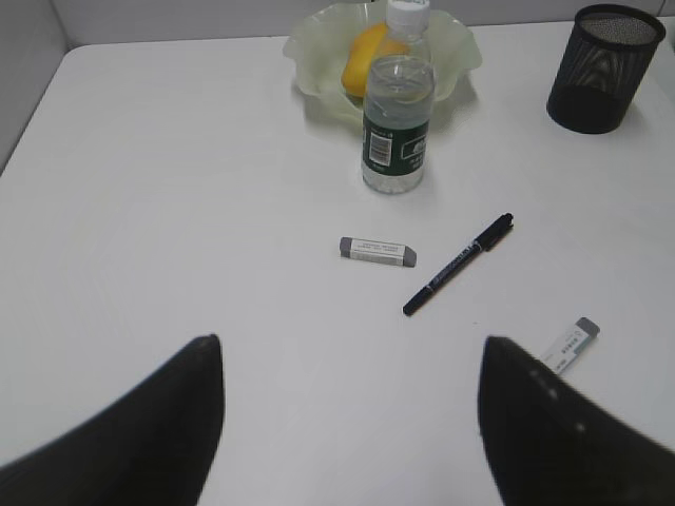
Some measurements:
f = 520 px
[request] Am I right that the spot at <525, 148> is closer to the camera than the spot at <287, 368>, or not?
[reply] Nope
[request] Am I right that the spot at <5, 208> is closer to the camera than the spot at <107, 328>, or not?
[reply] Nope
[request] Tell me the distance from the viewpoint to the spot at <322, 175>. Report lengths in inches.
[reply] About 20.1 inches from the camera.
[request] Could you check if the spot at <32, 186> is closer to the camera than 10 inches?
[reply] Nope
